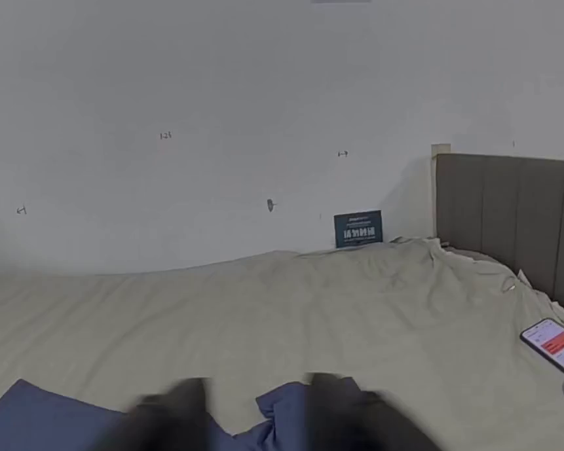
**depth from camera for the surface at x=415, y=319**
70.5 cm

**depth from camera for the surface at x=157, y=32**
115.0 cm

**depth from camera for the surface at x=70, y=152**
120.9 cm

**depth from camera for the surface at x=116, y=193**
124.9 cm

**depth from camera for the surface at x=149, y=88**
118.9 cm

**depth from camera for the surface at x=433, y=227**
132.2 cm

